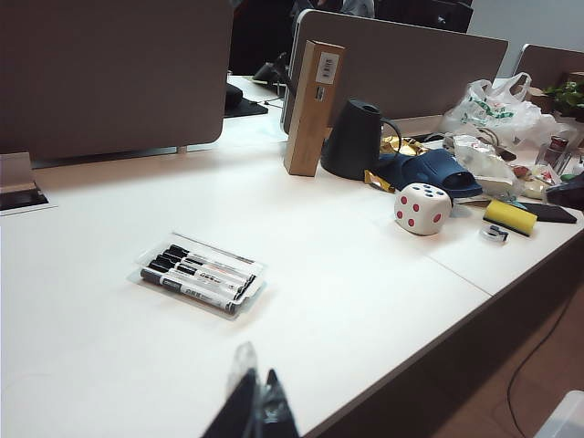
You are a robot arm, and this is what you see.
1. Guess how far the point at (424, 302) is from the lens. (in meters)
About 0.643 m.
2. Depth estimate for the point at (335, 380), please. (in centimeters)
About 48.4 cm.
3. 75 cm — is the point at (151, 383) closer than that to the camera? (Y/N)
Y.
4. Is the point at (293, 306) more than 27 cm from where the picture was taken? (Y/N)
Y.
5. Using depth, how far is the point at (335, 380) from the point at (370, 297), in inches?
About 6.8 in.
